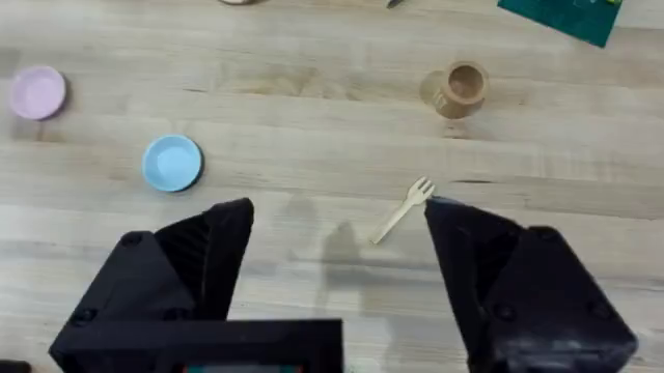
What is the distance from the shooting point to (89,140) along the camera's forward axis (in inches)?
20.94

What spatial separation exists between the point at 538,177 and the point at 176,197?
0.489m

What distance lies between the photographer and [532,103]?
1.723 ft

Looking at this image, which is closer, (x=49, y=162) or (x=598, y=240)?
(x=598, y=240)

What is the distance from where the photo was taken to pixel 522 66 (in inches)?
21.03

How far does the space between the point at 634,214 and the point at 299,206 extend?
441mm

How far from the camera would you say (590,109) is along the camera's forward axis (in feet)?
1.713

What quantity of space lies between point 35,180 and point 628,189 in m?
0.804

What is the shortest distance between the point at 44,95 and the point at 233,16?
0.293 metres

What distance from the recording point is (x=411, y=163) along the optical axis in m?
0.515

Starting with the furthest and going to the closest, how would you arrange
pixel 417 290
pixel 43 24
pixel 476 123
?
pixel 43 24 > pixel 476 123 > pixel 417 290

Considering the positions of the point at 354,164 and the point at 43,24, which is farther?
the point at 43,24

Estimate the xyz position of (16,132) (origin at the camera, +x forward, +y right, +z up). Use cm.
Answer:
(53.6, -45.4, 7.0)

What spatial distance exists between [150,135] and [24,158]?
0.591 ft

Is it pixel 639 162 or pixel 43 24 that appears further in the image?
pixel 43 24

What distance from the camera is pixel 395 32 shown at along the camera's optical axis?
547 mm

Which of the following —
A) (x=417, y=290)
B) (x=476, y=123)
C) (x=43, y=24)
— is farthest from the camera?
(x=43, y=24)

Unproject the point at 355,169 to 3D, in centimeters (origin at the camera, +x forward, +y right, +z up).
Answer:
(51.6, 2.5, 1.6)

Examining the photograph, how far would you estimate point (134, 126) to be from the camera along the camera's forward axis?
0.534 m

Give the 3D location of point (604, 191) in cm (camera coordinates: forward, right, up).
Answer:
(50.3, 35.5, -1.3)

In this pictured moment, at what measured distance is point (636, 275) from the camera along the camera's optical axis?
485 millimetres

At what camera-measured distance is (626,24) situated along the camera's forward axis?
54.1 cm

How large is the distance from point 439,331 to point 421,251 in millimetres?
101
